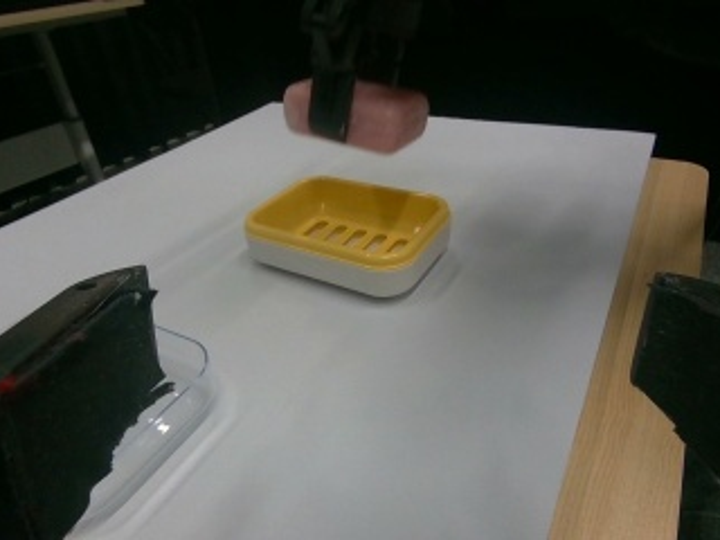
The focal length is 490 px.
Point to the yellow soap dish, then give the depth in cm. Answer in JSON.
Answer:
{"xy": [349, 230], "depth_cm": 36.7}

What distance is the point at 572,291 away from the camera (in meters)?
0.30

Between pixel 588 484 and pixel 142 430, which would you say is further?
pixel 142 430

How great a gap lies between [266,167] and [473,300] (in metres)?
0.30

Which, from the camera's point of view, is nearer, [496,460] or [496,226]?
[496,460]

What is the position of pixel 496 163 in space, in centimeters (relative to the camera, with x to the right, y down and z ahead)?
(13.3, -10.5, 48.1)

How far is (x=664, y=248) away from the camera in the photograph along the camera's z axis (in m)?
0.34

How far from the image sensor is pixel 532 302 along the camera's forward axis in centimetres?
30.0

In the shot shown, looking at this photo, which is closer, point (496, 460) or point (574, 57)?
point (496, 460)

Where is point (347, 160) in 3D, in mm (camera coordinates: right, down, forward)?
(-13, -115, 511)

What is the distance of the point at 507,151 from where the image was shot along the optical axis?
0.51 meters

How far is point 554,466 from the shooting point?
8.21 inches

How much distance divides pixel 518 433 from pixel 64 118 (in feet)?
3.98

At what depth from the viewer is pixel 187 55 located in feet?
4.58

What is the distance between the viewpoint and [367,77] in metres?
0.30

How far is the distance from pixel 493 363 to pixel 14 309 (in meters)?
0.32

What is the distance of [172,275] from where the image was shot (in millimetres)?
352

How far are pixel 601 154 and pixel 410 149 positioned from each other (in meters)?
0.19
